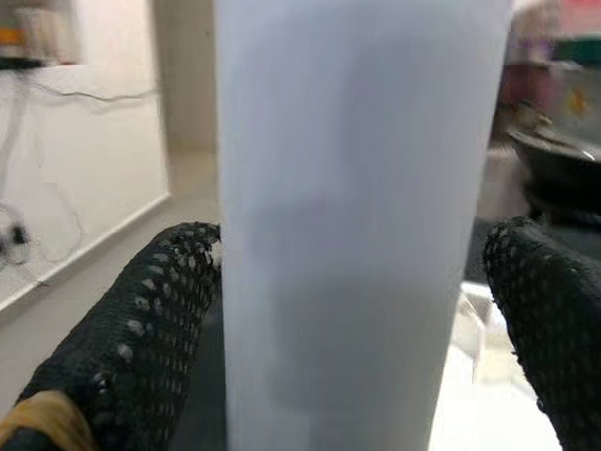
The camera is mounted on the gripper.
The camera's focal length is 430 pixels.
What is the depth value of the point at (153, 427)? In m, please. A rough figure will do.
0.06 metres
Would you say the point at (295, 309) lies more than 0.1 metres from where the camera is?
no
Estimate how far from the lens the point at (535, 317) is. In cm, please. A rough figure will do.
8 centimetres
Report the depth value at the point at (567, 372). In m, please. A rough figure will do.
0.07 metres
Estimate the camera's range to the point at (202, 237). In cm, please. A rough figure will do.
9 centimetres
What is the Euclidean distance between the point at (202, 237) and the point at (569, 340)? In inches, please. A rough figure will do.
3 inches
